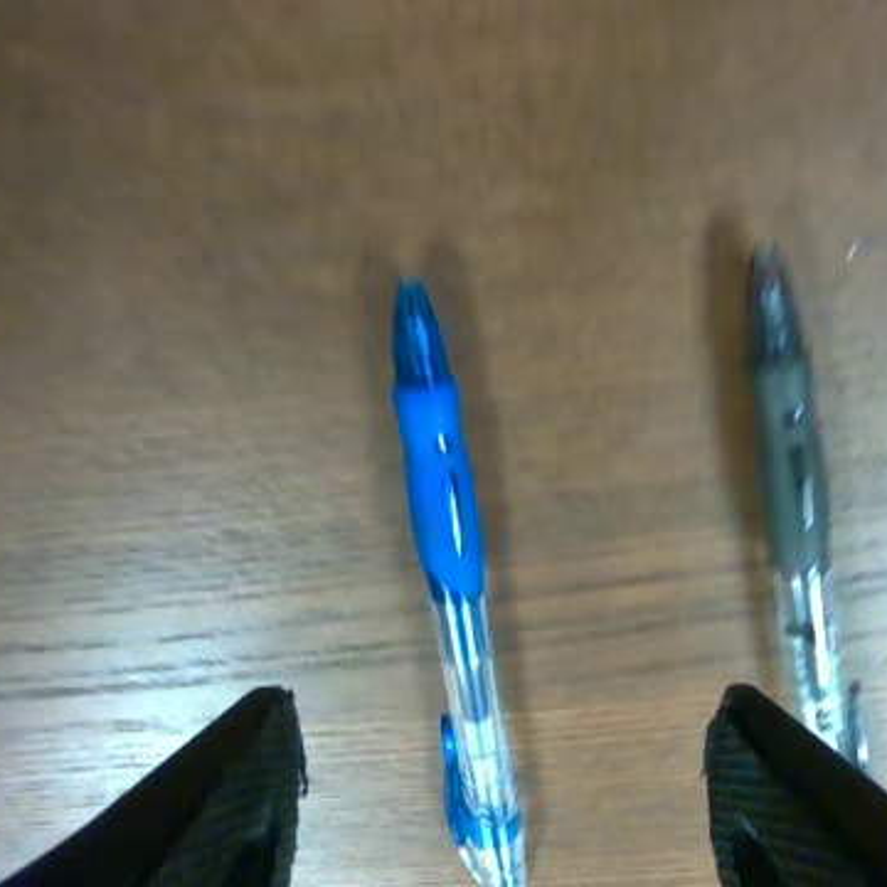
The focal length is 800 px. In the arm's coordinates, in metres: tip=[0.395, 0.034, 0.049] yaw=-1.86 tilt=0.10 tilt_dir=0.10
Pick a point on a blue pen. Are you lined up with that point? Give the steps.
Blue pen: pixel (447, 567)
Going straight down, the gripper lands at: (528, 512)
Offset right in the image: about -0.014 m
Offset up in the image: about -0.006 m
Image right, in the arm's axes = (cos(yaw), sin(yaw)) = (cos(-1.86), sin(-1.86)) = (-0.285, -0.958)
Image up, in the arm's axes = (-sin(yaw), cos(yaw)) = (0.958, -0.285)
Move = offset right * image right + offset up * image up = -0.014 * (-0.285, -0.958) + (-0.006) * (0.958, -0.285) = (-0.002, 0.015) m
New position = tip + move = (0.395, 0.034) + (-0.002, 0.015) = (0.393, 0.049) m
Length of the move = sqrt((-0.002)^2 + 0.015^2) = 0.015 m
Lined up (within 0.02 m)? 0.015 < 0.02, so yes
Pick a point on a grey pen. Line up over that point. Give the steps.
Grey pen: pixel (797, 503)
Going straight down, the gripper lands at: (528, 512)
Offset right in the image: about 0.047 m
Offset up in the image: about 0.007 m
Image right, in the arm's axes = (cos(yaw), sin(yaw)) = (cos(-1.86), sin(-1.86)) = (-0.285, -0.958)
Image up, in the arm's axes = (-sin(yaw), cos(yaw)) = (0.958, -0.285)
Move = offset right * image right + offset up * image up = 0.047 * (-0.285, -0.958) + 0.007 * (0.958, -0.285) = (-0.007, -0.047) m
New position = tip + move = (0.395, 0.034) + (-0.007, -0.047) = (0.388, -0.013) m
Length of the move = sqrt((-0.007)^2 + (-0.047)^2) = 0.048 m
Lined up before moving (within 0.02 m)? 0.048 >= 0.02, so no
